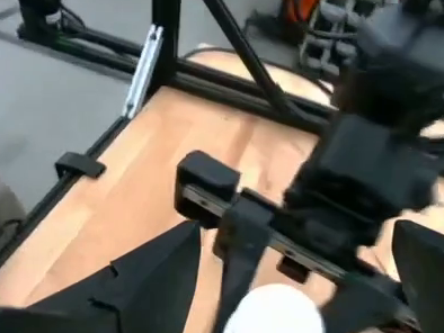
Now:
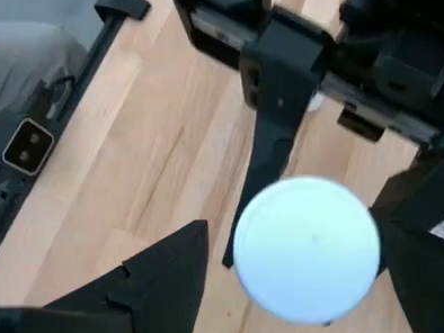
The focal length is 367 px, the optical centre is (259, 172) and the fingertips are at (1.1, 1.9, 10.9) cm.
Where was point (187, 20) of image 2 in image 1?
[179, 191]
